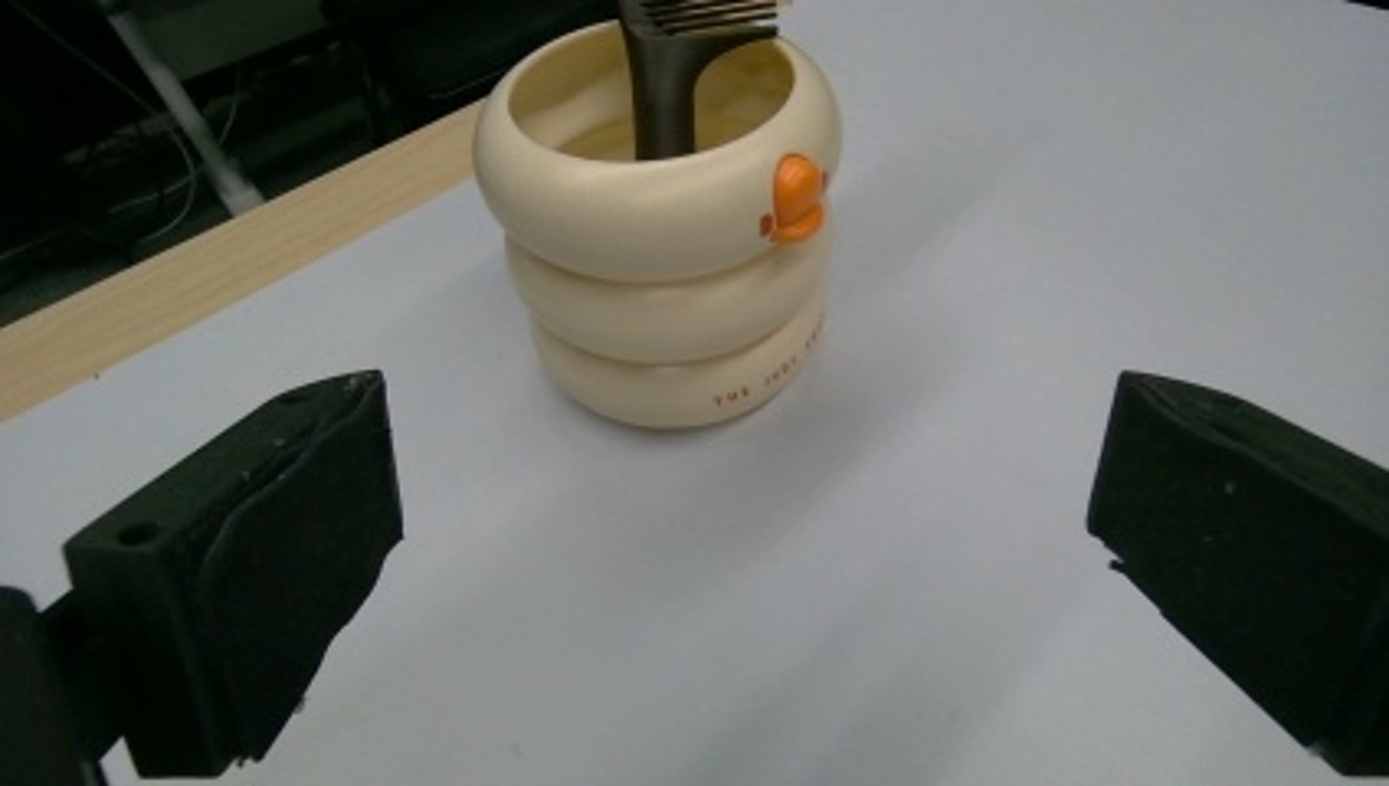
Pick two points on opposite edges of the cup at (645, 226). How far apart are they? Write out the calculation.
True size ≈ 9.6 cm
Edges: (492, 212), (831, 245)
Apparent size = √((831 - 492)² + (245 - 212)²) = 341 px
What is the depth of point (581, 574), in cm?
20.9
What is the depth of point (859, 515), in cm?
21.5
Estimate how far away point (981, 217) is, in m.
0.297
